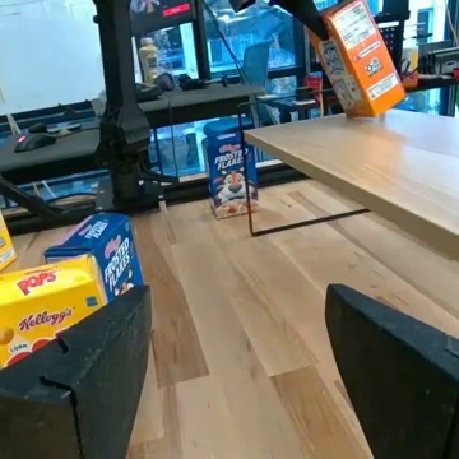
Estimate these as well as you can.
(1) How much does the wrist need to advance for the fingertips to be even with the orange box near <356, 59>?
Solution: 38.2 centimetres
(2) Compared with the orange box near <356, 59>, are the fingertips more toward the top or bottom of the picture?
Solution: Bottom
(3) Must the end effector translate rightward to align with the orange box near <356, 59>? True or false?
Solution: True
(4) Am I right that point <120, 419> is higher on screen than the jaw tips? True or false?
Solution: False
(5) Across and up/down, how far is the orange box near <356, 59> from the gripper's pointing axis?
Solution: Right: 15.1 centimetres, up: 7.2 centimetres
